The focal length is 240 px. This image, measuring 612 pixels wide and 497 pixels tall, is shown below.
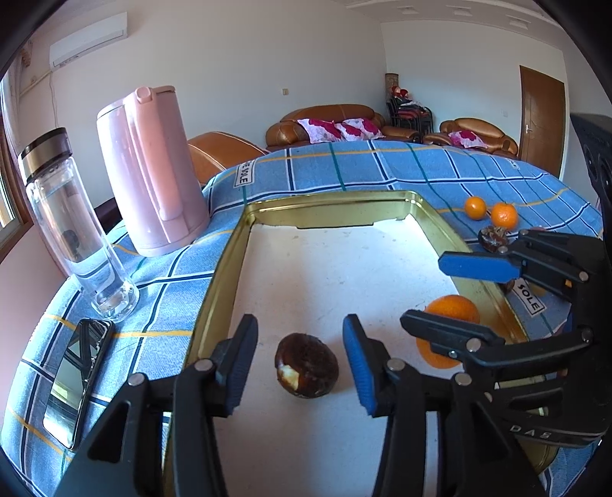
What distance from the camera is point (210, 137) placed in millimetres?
1153

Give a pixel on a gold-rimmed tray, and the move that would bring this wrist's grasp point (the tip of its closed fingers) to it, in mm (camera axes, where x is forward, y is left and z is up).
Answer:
(226, 268), offset (52, 58, 29)

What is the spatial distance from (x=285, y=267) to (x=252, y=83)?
2721 mm

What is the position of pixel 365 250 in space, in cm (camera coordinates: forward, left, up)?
(23.4, -6.8, 1.1)

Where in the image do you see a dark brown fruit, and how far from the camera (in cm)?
(306, 365), 11.5 cm

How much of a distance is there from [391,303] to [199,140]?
1386 mm

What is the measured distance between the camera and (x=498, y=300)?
0.11 meters

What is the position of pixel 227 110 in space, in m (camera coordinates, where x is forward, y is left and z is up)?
(2.016, 0.761, 1.594)

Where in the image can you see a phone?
[77,382]

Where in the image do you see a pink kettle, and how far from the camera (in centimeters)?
(153, 172), 19.4 centimeters

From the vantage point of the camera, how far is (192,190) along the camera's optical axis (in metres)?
0.30

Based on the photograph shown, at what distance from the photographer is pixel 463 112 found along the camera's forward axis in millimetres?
2557

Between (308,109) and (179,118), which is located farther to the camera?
(308,109)

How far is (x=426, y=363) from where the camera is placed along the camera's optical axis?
130 millimetres

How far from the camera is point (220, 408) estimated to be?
0.06 metres

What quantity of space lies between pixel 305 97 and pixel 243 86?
0.89 m

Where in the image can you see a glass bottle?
(73, 229)

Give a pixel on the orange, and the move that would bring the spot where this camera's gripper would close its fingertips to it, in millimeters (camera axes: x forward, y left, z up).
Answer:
[450, 308], offset (-18, -87, 8)

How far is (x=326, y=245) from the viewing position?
0.25 m

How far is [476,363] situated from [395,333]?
8.6 cm

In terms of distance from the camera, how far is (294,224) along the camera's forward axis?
27.8 centimetres

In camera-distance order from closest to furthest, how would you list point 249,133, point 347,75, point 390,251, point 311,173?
1. point 390,251
2. point 311,173
3. point 249,133
4. point 347,75

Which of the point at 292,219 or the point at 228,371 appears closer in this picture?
the point at 228,371
